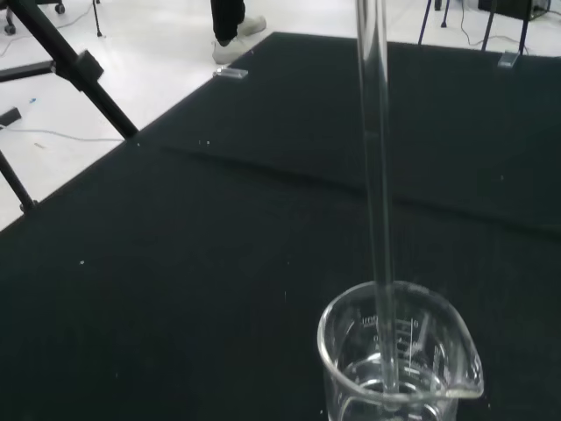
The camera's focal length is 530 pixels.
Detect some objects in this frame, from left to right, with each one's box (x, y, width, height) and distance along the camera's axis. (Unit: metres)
1. black metal tripod: [0, 0, 138, 212], 0.583 m
2. white shoe: [212, 38, 38, 27], 2.480 m
3. white shoe: [238, 16, 28, 20], 2.634 m
4. clear glass beaker: [317, 282, 167, 139], 0.271 m

